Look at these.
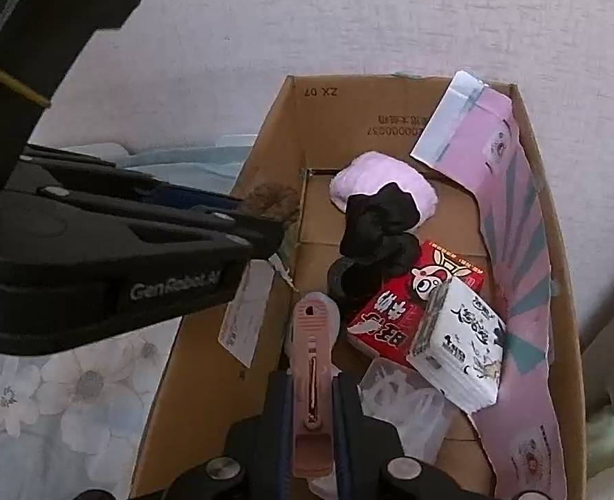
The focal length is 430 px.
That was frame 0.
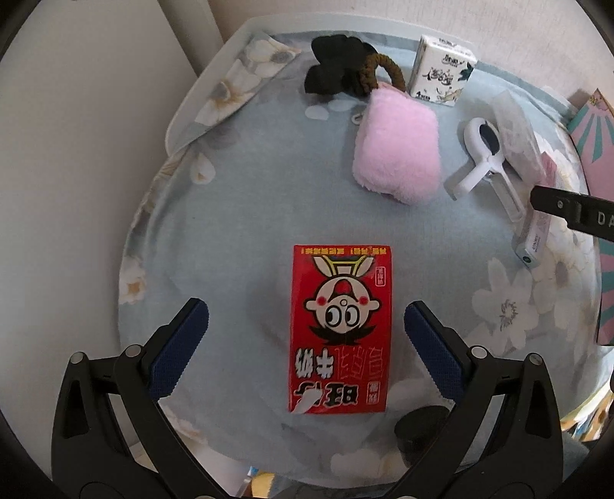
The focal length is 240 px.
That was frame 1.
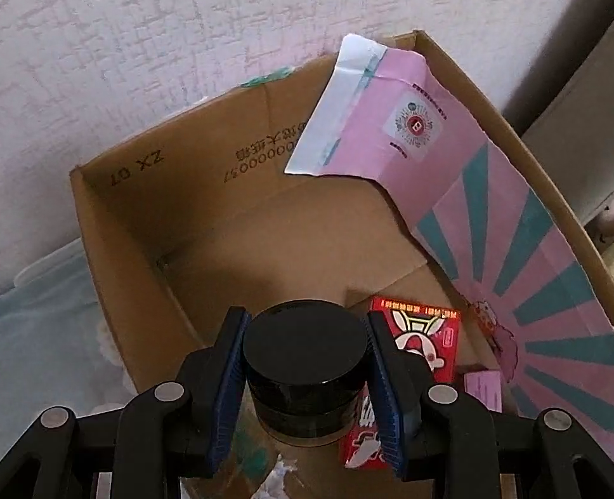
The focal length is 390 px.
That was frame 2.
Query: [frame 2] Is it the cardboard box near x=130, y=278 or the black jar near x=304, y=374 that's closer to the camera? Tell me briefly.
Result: It looks like the black jar is nearer.
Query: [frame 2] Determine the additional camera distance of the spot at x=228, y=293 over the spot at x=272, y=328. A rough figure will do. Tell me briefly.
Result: Around 4 inches deeper.
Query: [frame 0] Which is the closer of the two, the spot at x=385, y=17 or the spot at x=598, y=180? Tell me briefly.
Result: Should be the spot at x=385, y=17.
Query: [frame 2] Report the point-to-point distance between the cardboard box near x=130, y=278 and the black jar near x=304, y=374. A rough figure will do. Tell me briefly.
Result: roughly 4 inches
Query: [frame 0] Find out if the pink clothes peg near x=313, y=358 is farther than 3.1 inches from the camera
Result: Yes.
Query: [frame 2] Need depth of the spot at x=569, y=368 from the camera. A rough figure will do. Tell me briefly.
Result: Maybe 6 inches.
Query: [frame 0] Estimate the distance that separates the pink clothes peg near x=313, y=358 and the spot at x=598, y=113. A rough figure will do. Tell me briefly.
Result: It comes to 11 inches.
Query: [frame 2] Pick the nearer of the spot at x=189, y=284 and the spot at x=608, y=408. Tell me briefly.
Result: The nearer one is the spot at x=608, y=408.
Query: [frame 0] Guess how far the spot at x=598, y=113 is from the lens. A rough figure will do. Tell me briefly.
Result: Estimated at 10 inches.
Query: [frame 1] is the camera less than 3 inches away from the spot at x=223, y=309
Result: No.
